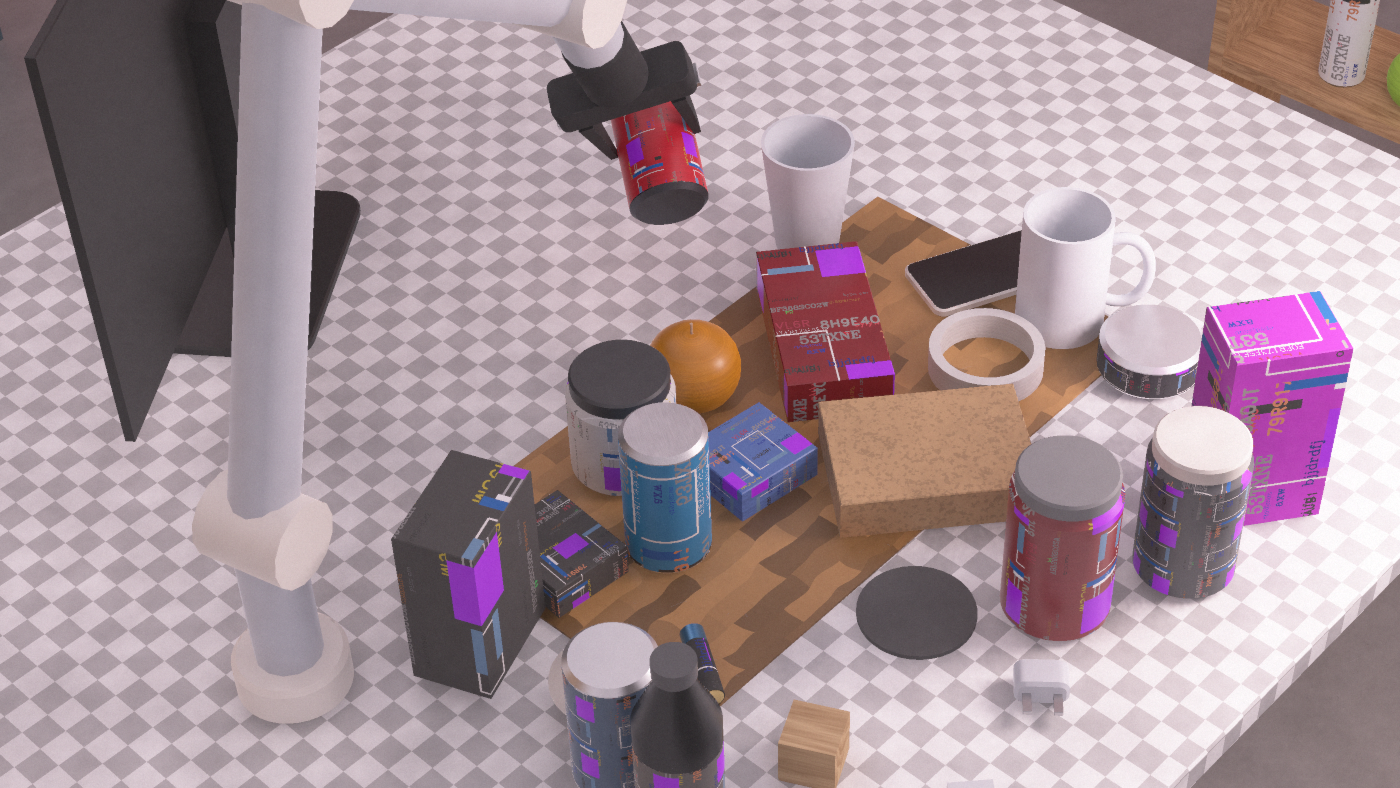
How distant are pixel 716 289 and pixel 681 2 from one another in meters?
0.441

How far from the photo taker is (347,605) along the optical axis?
5.887 feet

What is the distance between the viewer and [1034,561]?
1695 millimetres

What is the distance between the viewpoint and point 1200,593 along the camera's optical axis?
1.765m

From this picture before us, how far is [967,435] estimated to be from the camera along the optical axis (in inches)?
73.01

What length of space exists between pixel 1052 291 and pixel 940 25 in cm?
48.2

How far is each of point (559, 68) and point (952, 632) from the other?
796 millimetres

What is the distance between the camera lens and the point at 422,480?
1.890 metres

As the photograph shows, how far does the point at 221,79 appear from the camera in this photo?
6.258 ft

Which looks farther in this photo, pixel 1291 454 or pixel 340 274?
pixel 340 274

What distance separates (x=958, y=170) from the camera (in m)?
2.162

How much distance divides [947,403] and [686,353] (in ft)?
0.685

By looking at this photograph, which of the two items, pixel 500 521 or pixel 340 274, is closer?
pixel 500 521

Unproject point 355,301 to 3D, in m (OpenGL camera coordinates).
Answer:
(-0.295, 0.079, -2.052)

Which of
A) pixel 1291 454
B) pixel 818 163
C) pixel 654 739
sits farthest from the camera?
pixel 818 163

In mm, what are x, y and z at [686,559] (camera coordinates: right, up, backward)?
(-10, -124, -1795)

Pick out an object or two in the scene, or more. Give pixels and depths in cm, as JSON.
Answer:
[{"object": "jar", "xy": [1062, 538], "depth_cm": 166.9}, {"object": "box", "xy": [921, 458], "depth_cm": 183.7}]

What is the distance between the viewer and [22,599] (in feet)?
5.931
